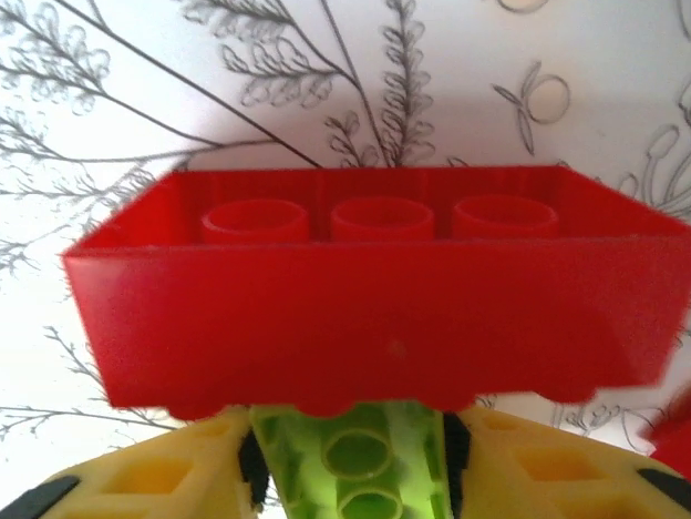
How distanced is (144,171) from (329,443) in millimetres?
52

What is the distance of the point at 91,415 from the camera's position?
8.8 cm

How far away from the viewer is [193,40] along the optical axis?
0.060 m

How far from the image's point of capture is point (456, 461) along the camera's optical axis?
0.260 ft

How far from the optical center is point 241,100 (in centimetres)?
6.3

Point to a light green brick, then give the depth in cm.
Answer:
(358, 472), 7.4 cm

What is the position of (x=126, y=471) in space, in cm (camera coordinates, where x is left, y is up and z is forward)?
(3.3, -3.2, 6.5)

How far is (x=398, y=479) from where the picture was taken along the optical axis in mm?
78

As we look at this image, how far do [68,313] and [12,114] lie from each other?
3.4cm

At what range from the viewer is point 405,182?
0.068m

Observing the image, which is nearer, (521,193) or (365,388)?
(365,388)

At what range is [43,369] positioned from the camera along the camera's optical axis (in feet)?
0.270

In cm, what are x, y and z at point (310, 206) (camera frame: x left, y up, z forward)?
(0.6, 0.8, 6.9)

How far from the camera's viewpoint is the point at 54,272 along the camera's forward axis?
0.242 ft

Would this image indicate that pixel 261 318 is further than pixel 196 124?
No

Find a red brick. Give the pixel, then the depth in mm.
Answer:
[380,287], 42 mm

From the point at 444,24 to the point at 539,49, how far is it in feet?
0.048

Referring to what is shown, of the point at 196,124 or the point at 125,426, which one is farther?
the point at 125,426
